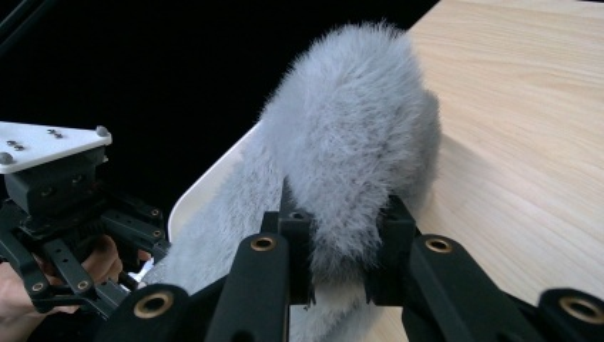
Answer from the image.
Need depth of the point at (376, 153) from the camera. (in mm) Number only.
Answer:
83
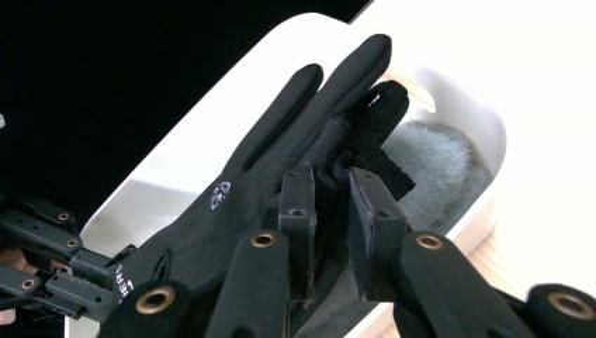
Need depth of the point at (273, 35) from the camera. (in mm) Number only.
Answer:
238
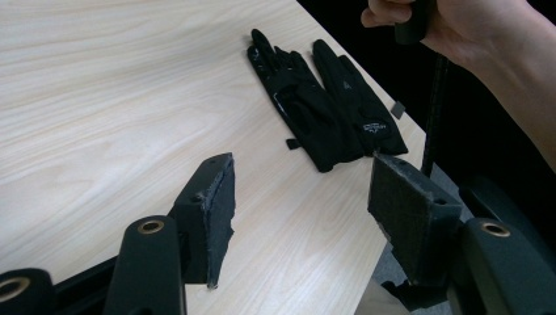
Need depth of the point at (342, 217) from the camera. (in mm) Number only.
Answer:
316
